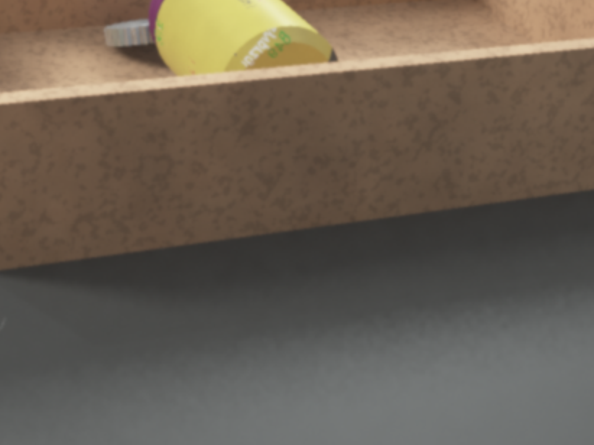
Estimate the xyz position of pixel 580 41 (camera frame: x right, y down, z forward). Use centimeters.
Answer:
(13.2, -8.4, 80.9)

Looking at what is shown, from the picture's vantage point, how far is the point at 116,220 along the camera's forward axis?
739 millimetres

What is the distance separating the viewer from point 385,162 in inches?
30.85

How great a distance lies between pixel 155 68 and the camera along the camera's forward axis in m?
0.926

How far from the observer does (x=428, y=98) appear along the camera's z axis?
0.778 meters

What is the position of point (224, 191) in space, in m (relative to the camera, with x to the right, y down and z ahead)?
(-0.031, -0.013, 0.755)

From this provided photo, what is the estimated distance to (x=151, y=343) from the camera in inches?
26.97

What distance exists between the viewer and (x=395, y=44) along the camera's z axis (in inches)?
38.84

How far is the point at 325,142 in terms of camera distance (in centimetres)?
76.5

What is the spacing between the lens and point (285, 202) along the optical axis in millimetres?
771

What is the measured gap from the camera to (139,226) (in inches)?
29.35

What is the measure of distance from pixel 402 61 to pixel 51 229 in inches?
6.70

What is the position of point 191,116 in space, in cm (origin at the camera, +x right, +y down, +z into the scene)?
(-4.4, -4.4, 73.1)
